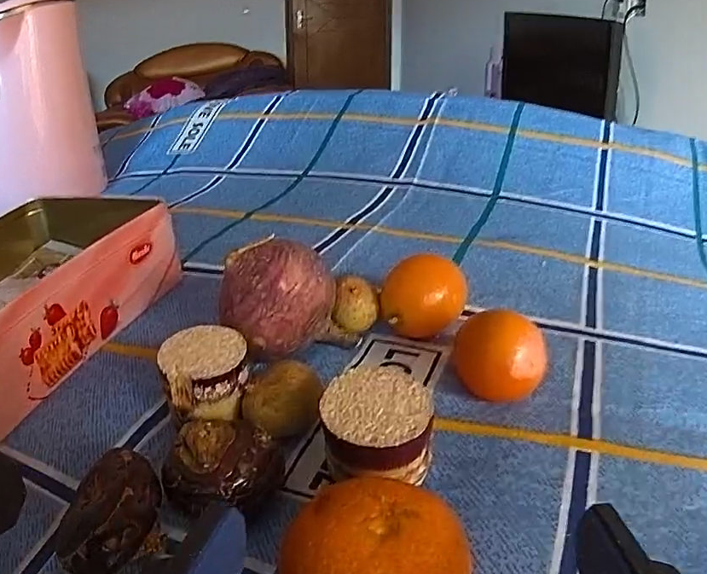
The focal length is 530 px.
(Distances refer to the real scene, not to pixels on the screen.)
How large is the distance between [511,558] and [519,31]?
7.021 feet

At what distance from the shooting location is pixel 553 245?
1.004 ft

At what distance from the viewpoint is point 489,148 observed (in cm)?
40.5

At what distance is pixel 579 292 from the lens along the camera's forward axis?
260 mm

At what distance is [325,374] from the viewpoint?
0.21 m

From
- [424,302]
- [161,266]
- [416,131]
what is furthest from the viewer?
[416,131]

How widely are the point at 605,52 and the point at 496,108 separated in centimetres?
125.2

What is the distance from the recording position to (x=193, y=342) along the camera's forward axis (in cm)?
18.6

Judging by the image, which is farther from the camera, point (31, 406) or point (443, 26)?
point (443, 26)

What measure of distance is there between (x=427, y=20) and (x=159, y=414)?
3.85 metres

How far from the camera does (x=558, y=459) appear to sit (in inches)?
6.25

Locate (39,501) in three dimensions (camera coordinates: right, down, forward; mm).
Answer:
(-115, 71, 152)

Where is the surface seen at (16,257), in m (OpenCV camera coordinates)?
(-0.244, -0.031, 0.324)

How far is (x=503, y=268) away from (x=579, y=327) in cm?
6.6

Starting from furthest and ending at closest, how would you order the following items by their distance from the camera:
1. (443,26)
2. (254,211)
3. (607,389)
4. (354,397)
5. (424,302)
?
(443,26), (254,211), (424,302), (607,389), (354,397)

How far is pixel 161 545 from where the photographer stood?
0.13 metres

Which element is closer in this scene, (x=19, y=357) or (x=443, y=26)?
(x=19, y=357)

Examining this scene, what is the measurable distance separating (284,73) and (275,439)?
3.73 metres

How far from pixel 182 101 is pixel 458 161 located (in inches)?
131.19

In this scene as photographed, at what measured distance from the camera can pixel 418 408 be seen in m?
0.15

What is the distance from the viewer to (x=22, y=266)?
326 mm

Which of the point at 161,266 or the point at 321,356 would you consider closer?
the point at 321,356

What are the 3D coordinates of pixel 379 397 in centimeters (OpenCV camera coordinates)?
(0.8, 3.3, 15.3)
